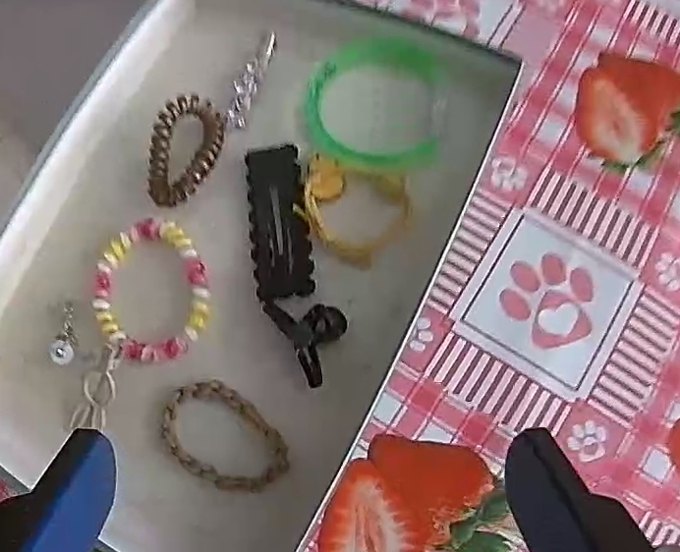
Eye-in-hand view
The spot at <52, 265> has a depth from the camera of 30.5cm.
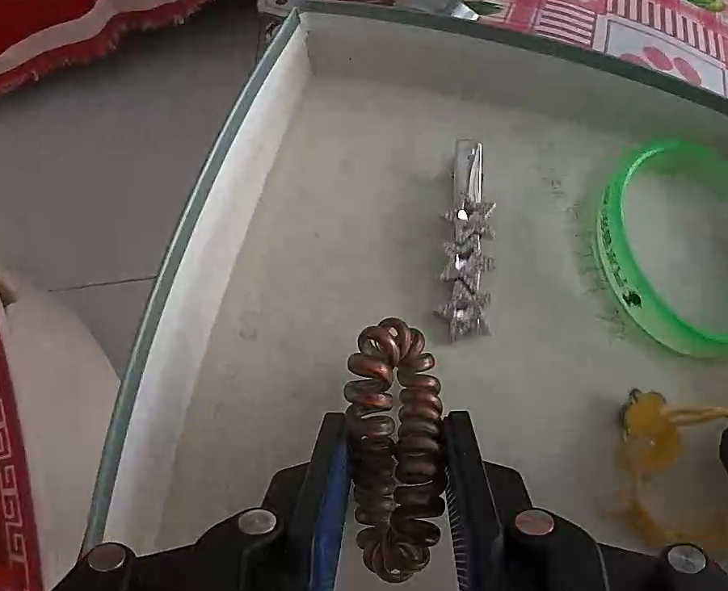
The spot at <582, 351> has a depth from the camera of 13.6cm.
